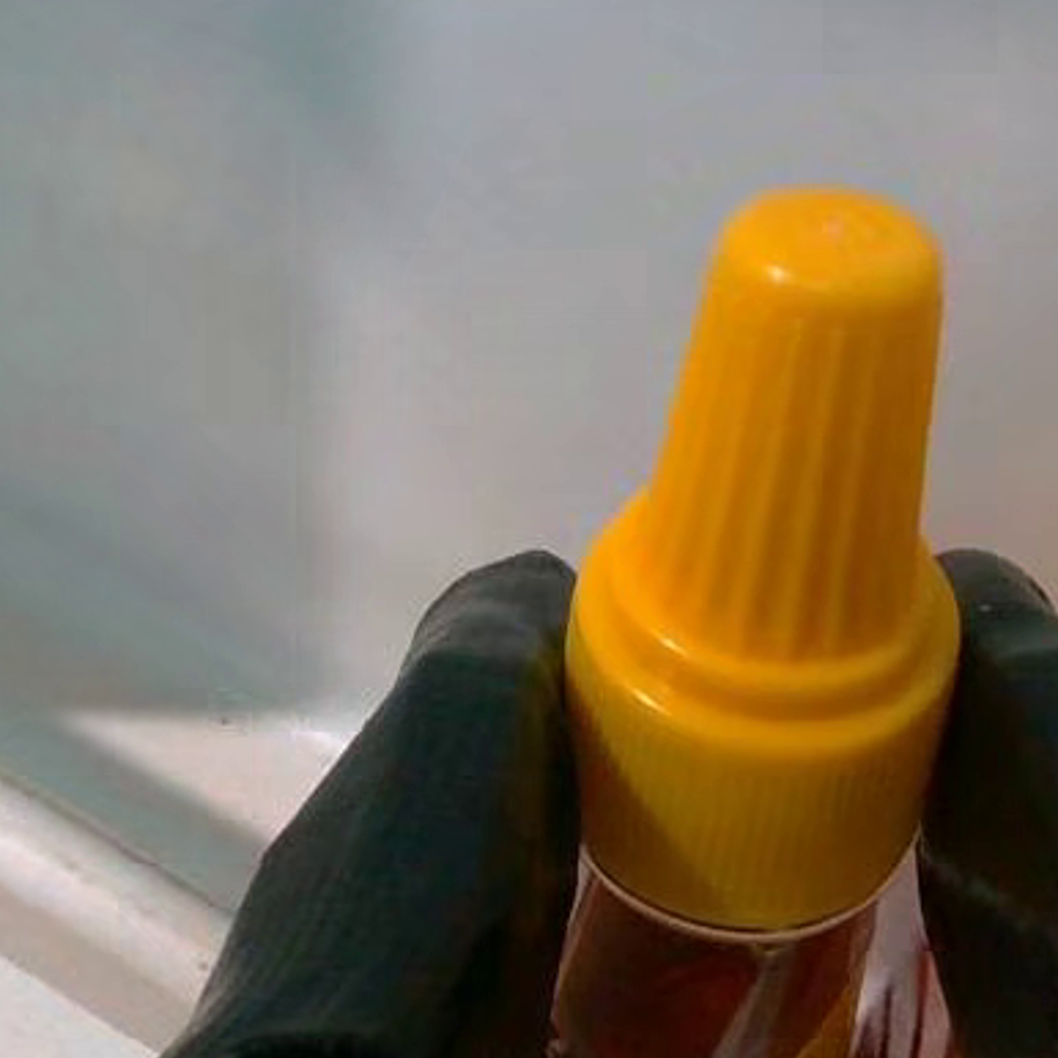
[request] How wide does the yellow cap located at (766, 612) measure in cm? No need to be exact.
[reply] 2 cm
[request] Before I go further, how long is the yellow cap located at (766, 612) in cm? No need to be exact.
[reply] 5 cm
